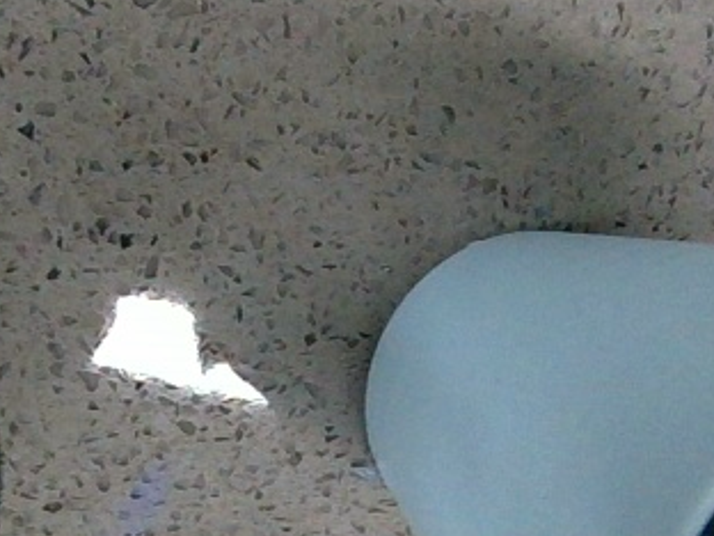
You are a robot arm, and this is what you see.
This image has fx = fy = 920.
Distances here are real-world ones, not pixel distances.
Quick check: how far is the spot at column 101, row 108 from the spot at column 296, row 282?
43 millimetres
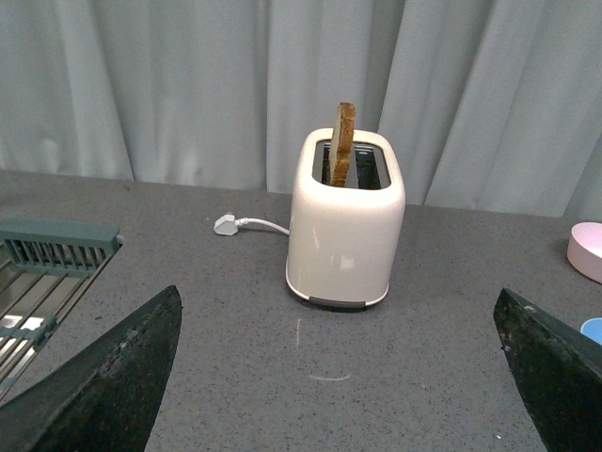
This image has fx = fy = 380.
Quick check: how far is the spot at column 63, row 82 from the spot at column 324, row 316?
629 millimetres
